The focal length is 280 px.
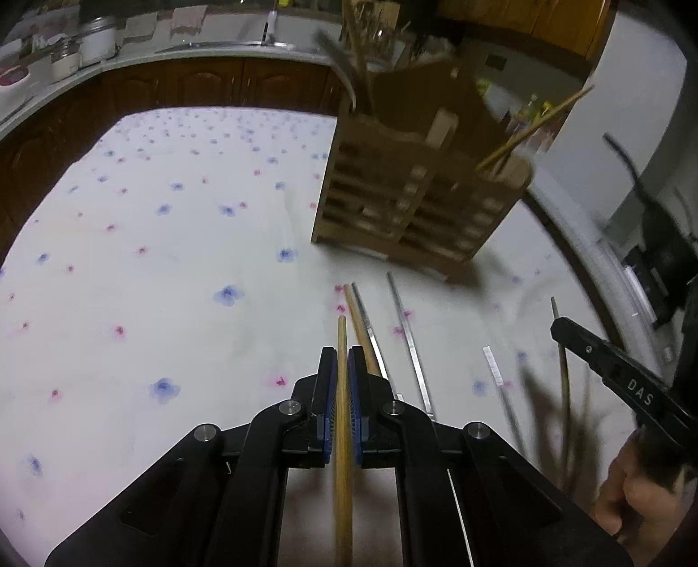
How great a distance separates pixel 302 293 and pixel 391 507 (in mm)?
159

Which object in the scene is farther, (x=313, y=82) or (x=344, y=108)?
(x=313, y=82)

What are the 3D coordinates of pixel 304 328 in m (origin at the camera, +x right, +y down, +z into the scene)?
(-0.030, 0.031, 0.183)

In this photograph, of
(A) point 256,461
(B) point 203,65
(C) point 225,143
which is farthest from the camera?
(B) point 203,65

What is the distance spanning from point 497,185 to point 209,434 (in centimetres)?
21.4

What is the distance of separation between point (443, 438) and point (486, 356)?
0.561ft

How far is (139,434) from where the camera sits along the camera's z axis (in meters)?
0.10

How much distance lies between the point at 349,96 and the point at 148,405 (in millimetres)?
221

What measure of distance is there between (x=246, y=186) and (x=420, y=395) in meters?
0.25

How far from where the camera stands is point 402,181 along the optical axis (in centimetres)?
18.3

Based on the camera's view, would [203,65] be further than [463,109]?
Yes

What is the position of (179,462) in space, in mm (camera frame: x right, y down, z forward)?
(-41, 44, 48)

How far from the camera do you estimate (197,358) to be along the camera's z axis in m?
0.15

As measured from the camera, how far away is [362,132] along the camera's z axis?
157mm

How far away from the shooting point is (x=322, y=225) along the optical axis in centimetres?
22.1

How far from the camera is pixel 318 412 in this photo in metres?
0.08

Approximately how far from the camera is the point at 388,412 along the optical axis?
0.08 m

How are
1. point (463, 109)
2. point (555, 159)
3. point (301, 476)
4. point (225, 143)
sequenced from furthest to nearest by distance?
point (555, 159)
point (225, 143)
point (463, 109)
point (301, 476)

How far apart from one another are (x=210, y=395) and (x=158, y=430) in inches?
1.58

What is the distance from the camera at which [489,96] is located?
81.3 centimetres

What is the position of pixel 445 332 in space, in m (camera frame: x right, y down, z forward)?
(0.079, 0.040, 0.215)

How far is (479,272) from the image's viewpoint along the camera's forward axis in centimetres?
27.8
